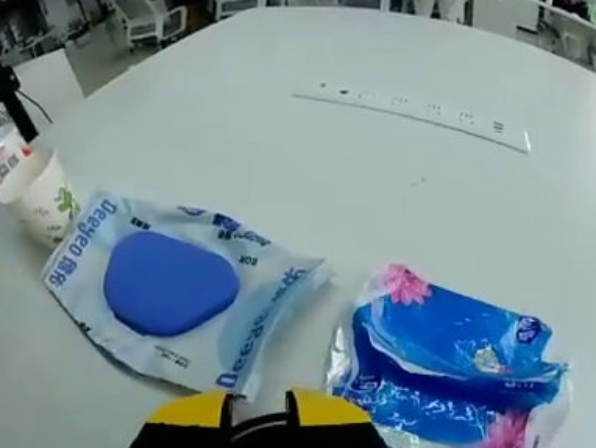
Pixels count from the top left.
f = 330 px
- Distance of the surface at (440, 284) relative to the surface at (5, 416)? Reply in plain English.
- Roughly 33.1cm.
- Say the depth of the surface at (420, 5). Reply in plain English.
- Looks like 202.0cm.
- Along the viewing direction, how far away is the surface at (266, 113)? Reply in plain English.
- The surface at (266, 113) sits about 37.1cm away.
- am i right that the surface at (440, 284) is further from camera than the surface at (471, 383)
- Yes.
- Compute the depth of the surface at (36, 436) in camera coordinates. Reply in plain English.
- I'd say 13.5cm.
- For the log: distance between the surface at (266, 113) and the surface at (36, 436)? Reply in plain English.
- It's about 38.6cm.
- Please tell me the depth of the surface at (426, 380) as seen from the camera. Reply in plain English.
- About 14.4cm from the camera.
